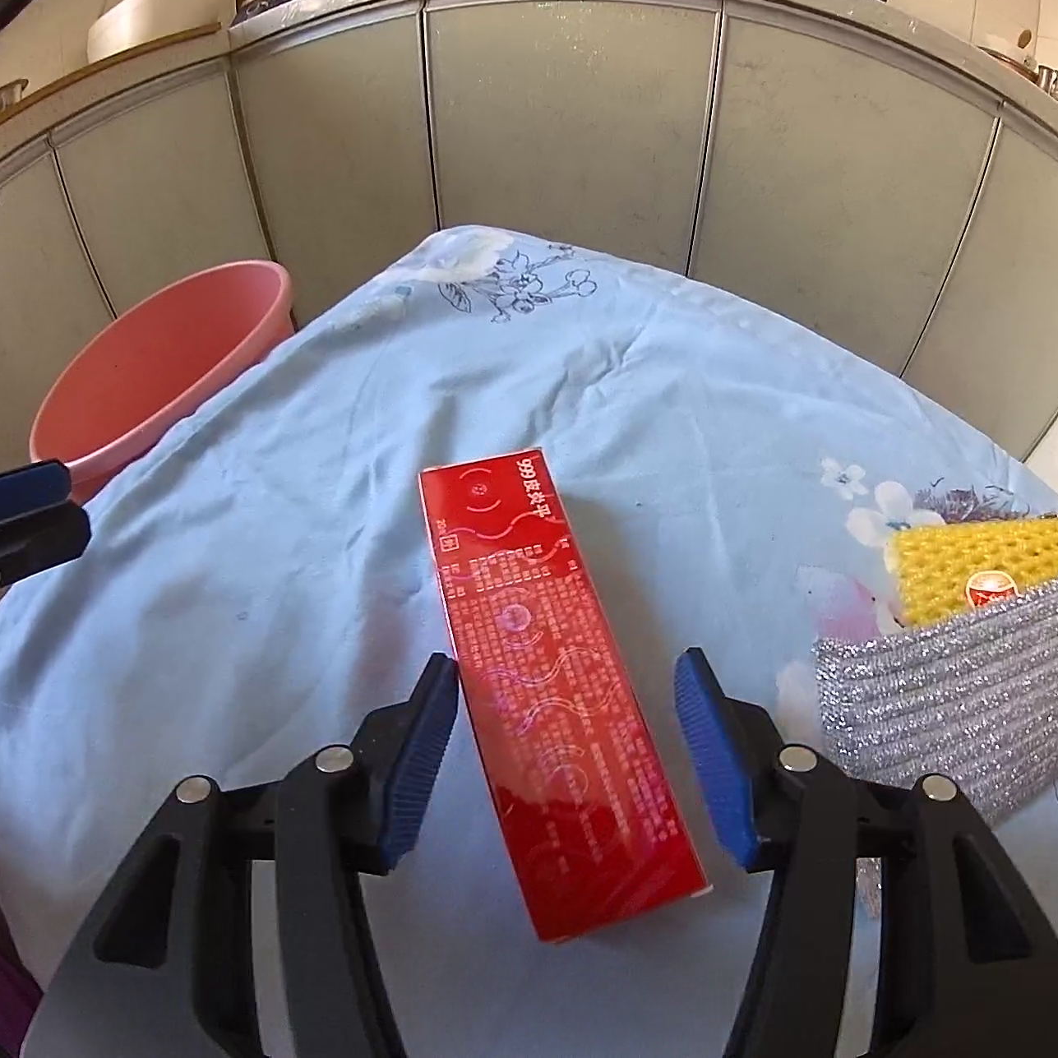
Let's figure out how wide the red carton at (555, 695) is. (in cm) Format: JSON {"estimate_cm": 3.9}
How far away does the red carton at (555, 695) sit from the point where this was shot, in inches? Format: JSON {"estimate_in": 4.6}
